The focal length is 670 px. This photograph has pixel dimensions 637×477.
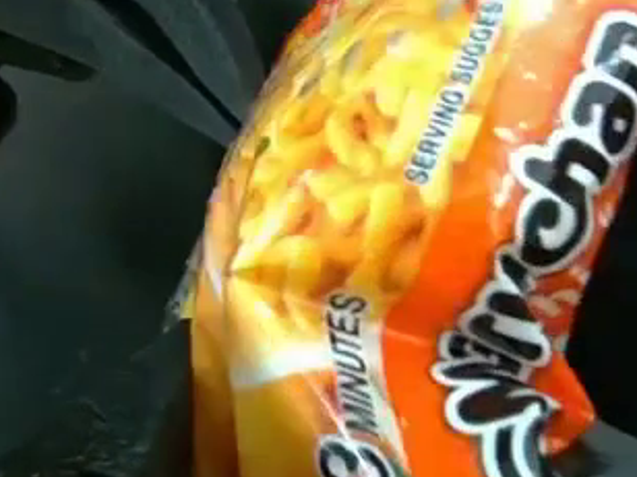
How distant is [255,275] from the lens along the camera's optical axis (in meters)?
0.079

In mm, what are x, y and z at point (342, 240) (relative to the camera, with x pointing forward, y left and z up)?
(76, -2, 0)

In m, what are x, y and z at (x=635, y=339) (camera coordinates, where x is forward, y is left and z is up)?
(0.120, -0.054, -0.017)

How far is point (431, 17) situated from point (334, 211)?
0.027m

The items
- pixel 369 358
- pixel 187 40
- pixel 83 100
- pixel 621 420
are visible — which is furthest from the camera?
pixel 83 100

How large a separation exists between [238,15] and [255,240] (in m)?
0.090

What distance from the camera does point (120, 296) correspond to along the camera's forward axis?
0.646 feet

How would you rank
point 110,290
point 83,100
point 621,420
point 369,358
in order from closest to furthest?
point 369,358 → point 621,420 → point 110,290 → point 83,100

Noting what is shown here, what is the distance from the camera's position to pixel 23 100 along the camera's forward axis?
284 millimetres

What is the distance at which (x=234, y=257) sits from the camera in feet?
0.271

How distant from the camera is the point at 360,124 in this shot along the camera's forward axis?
82mm

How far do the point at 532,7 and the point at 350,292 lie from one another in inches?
1.48

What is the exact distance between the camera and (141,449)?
0.209 feet

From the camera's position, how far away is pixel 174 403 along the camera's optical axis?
0.075m

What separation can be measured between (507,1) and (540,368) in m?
0.041

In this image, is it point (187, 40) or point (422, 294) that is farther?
point (187, 40)

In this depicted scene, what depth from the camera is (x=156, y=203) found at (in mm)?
205

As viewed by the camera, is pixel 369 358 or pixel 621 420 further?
pixel 621 420

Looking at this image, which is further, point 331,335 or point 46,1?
point 46,1

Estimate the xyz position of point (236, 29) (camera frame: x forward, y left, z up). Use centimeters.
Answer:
(14.9, 1.8, 4.6)

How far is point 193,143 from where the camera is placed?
0.207m

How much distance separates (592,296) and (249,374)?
3.00 inches
